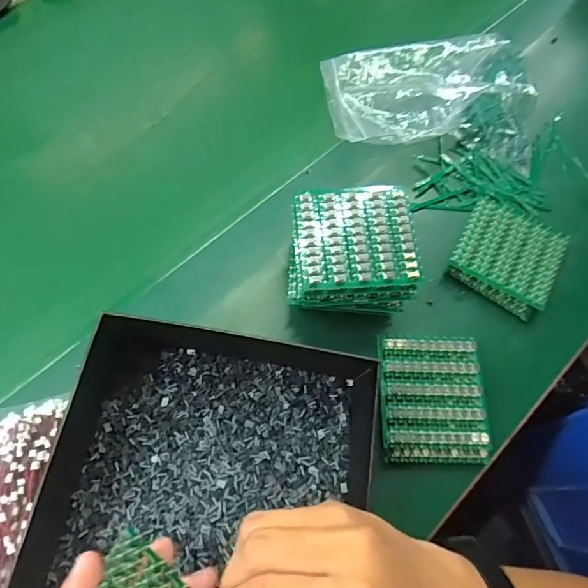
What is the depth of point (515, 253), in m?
0.415
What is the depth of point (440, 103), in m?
0.451
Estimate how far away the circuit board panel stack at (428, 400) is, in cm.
37.4
